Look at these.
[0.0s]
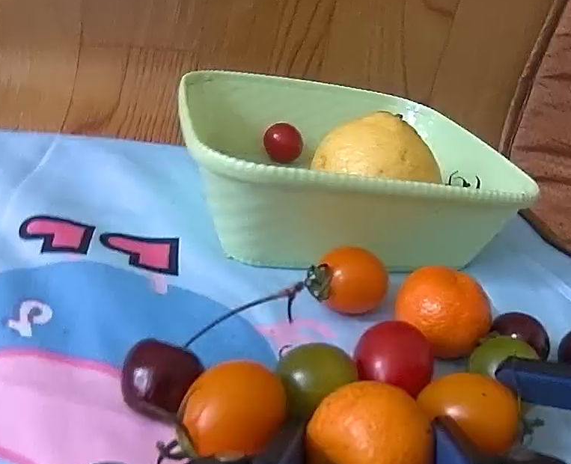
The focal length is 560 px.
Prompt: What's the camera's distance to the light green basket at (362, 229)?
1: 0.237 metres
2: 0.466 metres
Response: 1

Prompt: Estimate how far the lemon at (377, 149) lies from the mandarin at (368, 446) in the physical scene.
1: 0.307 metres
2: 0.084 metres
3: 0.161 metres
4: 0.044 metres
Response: 3

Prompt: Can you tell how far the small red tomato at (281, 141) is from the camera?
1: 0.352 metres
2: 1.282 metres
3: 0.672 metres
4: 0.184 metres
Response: 1

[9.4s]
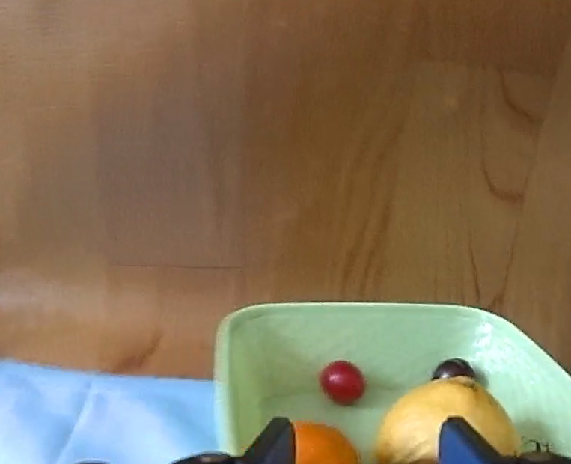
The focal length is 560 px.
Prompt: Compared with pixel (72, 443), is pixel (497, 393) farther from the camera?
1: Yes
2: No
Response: 1

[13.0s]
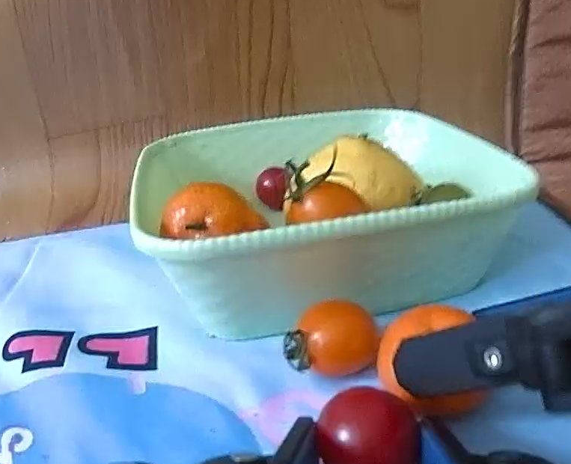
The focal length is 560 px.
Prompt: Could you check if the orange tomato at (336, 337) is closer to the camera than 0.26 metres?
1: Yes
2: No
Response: 1

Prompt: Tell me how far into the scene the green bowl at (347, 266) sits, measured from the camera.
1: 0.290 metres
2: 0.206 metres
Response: 2

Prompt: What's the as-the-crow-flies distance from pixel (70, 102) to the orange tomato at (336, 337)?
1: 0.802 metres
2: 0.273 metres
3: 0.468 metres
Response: 2

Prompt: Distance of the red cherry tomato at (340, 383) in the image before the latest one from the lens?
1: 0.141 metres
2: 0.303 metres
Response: 2

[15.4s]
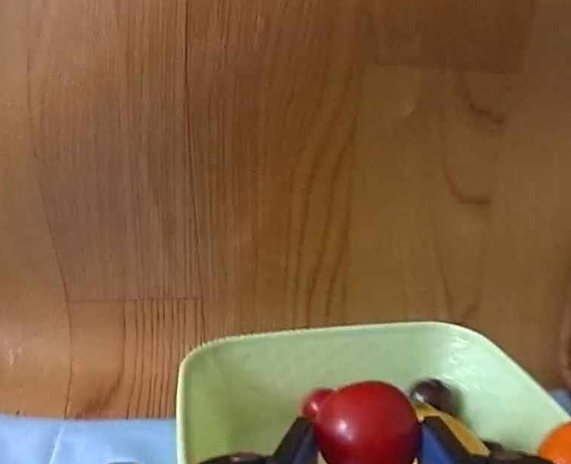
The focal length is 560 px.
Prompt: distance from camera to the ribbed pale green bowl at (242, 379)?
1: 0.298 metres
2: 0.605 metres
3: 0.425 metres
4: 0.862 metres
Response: 1

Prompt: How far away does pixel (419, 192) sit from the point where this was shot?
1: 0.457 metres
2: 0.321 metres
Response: 2

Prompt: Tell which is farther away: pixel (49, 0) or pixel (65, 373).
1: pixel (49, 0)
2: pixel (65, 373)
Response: 2

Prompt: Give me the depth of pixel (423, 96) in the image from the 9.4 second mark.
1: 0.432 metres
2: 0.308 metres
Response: 2

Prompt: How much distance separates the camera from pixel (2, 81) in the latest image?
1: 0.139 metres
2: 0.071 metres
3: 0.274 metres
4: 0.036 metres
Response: 3

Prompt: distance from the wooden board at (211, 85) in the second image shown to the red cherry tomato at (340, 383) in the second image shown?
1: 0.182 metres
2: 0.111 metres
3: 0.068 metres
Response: 1

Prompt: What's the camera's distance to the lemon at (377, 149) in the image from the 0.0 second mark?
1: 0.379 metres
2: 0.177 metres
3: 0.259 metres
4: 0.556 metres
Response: 3

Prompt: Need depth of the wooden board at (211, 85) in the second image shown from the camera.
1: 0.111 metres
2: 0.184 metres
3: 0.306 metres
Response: 3

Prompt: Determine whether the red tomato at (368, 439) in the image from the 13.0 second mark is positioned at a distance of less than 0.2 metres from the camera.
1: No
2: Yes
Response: 2

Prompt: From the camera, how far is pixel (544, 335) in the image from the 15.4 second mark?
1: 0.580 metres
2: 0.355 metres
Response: 2

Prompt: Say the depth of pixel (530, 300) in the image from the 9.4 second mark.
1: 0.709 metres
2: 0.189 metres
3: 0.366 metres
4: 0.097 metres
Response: 3

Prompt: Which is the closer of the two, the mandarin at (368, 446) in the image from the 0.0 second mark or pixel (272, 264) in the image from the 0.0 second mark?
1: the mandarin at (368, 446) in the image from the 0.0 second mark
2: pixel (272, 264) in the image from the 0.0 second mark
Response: 1

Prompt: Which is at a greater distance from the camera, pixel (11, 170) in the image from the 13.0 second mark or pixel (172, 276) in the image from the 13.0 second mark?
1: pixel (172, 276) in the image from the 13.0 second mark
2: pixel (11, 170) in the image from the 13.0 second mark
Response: 2

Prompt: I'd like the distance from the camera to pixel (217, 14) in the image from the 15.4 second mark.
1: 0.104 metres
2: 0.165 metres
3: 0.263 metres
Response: 3

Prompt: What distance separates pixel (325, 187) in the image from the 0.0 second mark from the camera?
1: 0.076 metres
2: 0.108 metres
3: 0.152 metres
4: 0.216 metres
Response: 4

